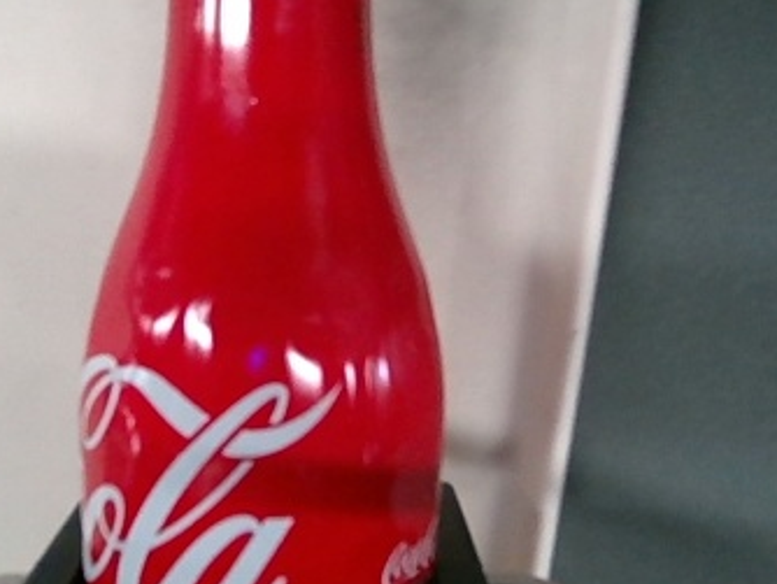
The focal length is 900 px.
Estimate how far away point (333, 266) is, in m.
0.105
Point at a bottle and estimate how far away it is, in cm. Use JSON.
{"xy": [261, 371], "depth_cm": 10.1}
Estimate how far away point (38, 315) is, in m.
0.184
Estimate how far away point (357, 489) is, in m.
0.105
